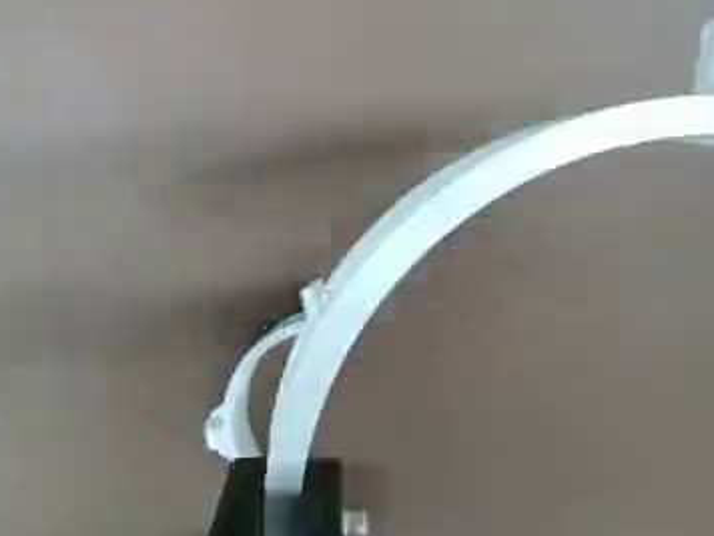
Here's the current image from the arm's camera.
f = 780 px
### Tell me how far it is between the point at (500,534) and the point at (267,79). I need it in mm.
258 millimeters.

### Please tell me the depth of the point at (81,414) as seen from the camera. I need it in mm.
434 millimeters.

### What's nearer the camera in this picture, the point at (500,534) or the point at (374,302)?
The point at (374,302).

### Looking at this photo, what's the depth of the point at (480,15) in mm?
341 millimeters.

### I'd like to know the distance between the point at (171,274) and the point at (81,414). I need it in mm.
103 millimeters.

